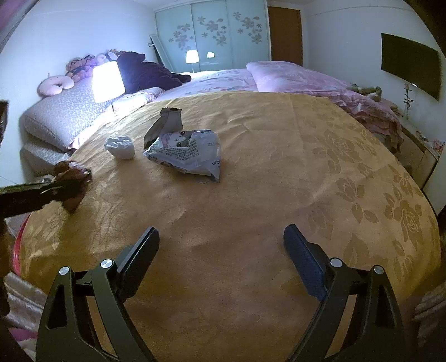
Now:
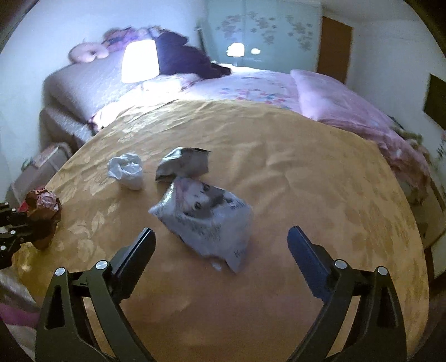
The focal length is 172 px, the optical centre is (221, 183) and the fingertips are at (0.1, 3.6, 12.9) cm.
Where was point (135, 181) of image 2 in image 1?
[129, 149]
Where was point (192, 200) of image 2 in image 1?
[174, 143]
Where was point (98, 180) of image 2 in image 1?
[95, 165]
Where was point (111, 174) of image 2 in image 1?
[108, 147]
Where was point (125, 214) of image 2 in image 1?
[125, 174]
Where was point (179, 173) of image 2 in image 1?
[161, 133]
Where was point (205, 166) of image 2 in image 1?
[179, 123]
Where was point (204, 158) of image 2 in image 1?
[178, 117]
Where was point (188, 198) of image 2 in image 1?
[170, 143]
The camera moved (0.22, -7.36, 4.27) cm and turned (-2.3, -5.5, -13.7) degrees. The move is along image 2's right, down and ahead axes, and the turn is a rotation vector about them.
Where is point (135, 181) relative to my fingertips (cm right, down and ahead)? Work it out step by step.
Same point in image 1: (129, 149)
Lens distortion: too large to triangulate
Depth ≈ 16.1 cm
Right of the camera ≈ -8.8 cm
Down from the camera ≈ -0.2 cm
From the fingertips = (right, down, depth) - fingertips = (-8.8, -0.2, 16.1) - (0.1, 3.6, 12.9) = (-8.9, -3.8, 3.2) cm
Would the fingertips close on that exact spot? no
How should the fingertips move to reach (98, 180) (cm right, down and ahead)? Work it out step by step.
Same point in image 1: (95, 165)
Lens distortion: too large to triangulate
Depth ≈ 17.9 cm
Right of the camera ≈ -15.8 cm
Down from the camera ≈ -0.4 cm
From the fingertips = (right, down, depth) - fingertips = (-15.8, -0.4, 17.9) - (0.1, 3.6, 12.9) = (-15.9, -4.0, 5.0) cm
Would the fingertips close on that exact spot? no
